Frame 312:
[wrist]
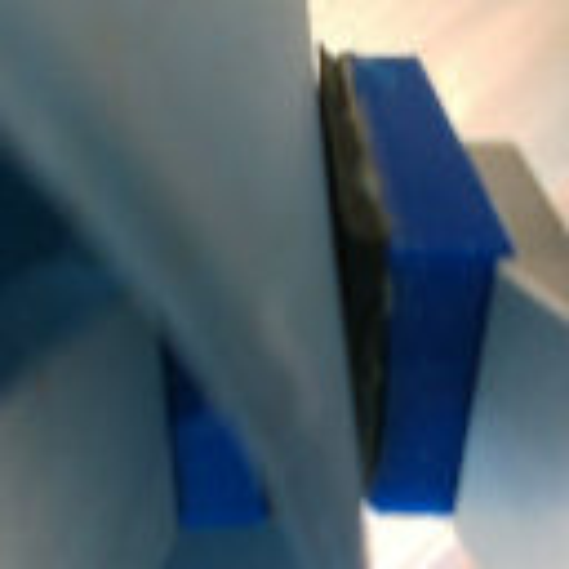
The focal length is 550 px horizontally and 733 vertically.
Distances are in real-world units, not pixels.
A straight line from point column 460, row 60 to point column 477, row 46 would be 12 millimeters long.
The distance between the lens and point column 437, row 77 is 306 millimeters.
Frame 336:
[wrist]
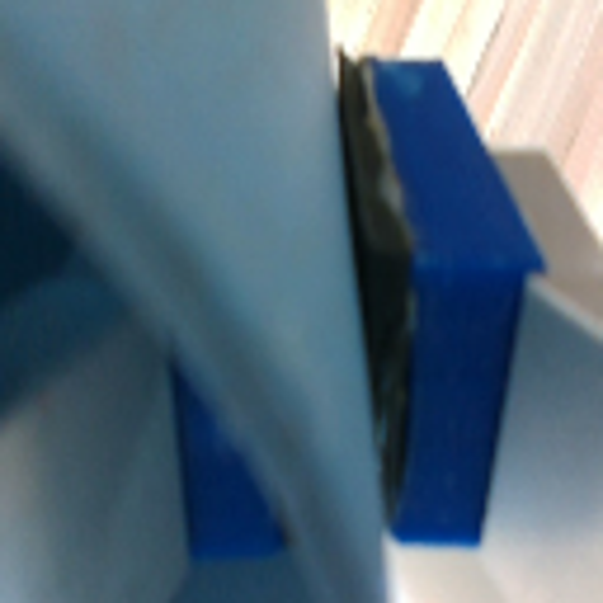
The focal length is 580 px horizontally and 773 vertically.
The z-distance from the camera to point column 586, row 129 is 553 millimeters.
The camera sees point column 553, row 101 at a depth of 530 millimeters.
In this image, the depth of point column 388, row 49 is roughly 449 millimeters.
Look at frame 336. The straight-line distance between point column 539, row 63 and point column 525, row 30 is 28 millimeters.
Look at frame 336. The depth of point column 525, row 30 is 502 millimeters.
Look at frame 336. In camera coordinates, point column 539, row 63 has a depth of 515 millimeters.
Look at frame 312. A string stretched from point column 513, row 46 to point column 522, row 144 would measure 49 millimeters.
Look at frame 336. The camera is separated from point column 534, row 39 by 508 millimeters.
